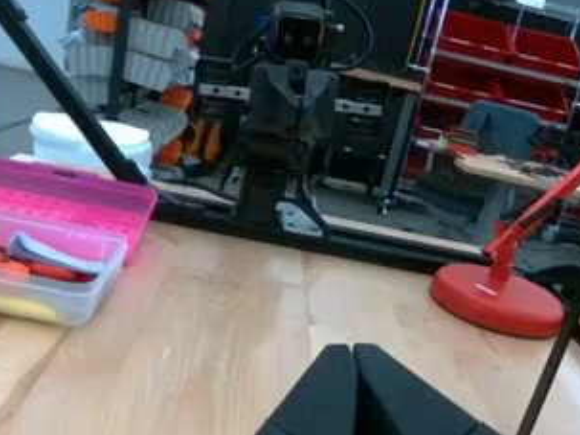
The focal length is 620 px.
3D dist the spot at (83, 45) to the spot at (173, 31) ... 0.37 m
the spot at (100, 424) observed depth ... 0.36 m
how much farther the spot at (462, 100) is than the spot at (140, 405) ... 3.93 m
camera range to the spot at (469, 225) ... 3.29 m
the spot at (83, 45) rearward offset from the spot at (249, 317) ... 2.03 m
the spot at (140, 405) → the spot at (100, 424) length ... 0.03 m
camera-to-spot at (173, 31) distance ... 2.68 m
